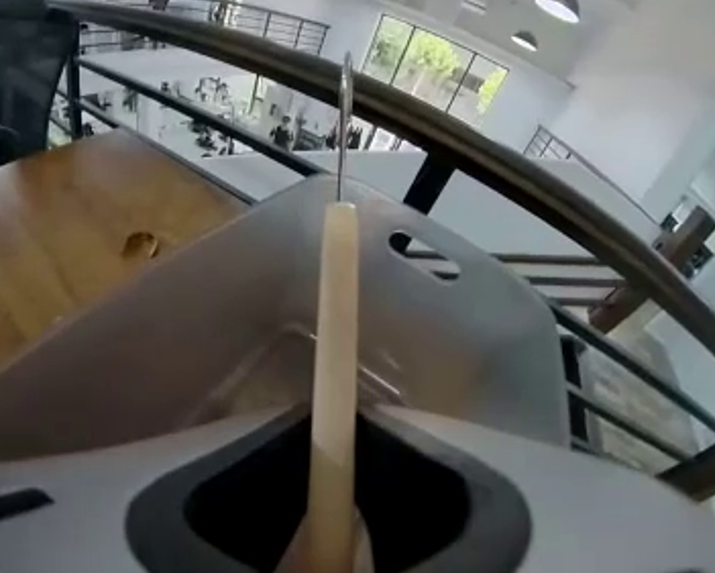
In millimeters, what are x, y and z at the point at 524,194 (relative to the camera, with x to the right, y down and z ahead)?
(303, -158, 503)

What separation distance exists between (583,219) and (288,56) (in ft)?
2.114

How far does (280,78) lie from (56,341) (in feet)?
2.036

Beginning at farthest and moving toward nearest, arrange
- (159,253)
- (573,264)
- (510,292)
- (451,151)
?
(573,264), (451,151), (159,253), (510,292)

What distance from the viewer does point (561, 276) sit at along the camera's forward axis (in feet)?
6.561

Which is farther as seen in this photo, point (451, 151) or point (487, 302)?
point (451, 151)

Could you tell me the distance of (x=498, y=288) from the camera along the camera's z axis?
279mm

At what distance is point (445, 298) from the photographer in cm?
29.4

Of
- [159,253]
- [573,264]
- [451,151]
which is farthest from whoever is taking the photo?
[573,264]

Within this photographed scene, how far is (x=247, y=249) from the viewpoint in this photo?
0.783ft

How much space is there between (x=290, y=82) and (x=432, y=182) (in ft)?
1.160

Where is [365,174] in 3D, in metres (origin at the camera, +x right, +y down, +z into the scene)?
(0.061, -0.751, 1.967)

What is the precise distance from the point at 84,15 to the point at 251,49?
2.472 ft

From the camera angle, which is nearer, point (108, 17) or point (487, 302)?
point (487, 302)

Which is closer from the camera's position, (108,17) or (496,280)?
(496,280)

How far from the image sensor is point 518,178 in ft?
1.609

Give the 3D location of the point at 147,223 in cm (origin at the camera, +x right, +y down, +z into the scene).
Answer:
(-35.6, -10.1, 44.5)

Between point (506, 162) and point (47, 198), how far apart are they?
829mm

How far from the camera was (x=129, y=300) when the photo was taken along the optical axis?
14.7 centimetres

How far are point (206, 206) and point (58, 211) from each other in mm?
273

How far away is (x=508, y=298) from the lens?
274 millimetres

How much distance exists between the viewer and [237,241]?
0.737ft

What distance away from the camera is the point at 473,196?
1.862 metres
